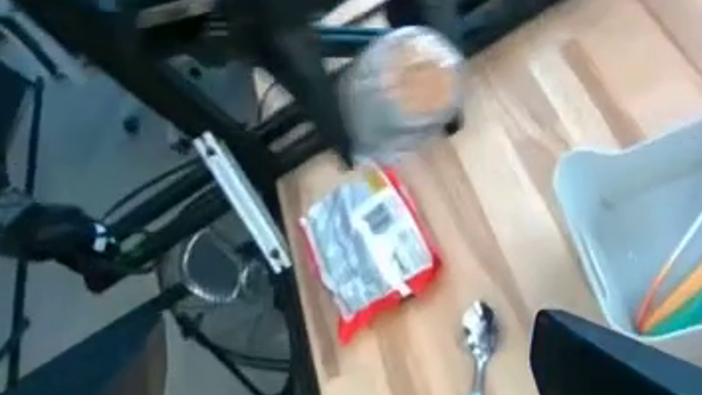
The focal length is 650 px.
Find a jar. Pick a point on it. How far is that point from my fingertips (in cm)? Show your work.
Where the fingertips would meet: pixel (362, 345), depth ≈ 10.9 cm
Jar: pixel (399, 82), depth ≈ 21.9 cm
Forward = object depth - fingertip depth = 21.9 - 10.9 = 11.0 cm
Right of the fingertips ≈ 2.4 cm
Down from the fingertips ≈ -7.1 cm
Straight-line distance = √(forward² + right² + down²) = √(11.0² + 2.4² + (-7.1)²) = 13.3 cm
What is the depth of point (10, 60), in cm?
322.7
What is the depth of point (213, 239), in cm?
128.2
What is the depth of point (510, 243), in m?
0.507
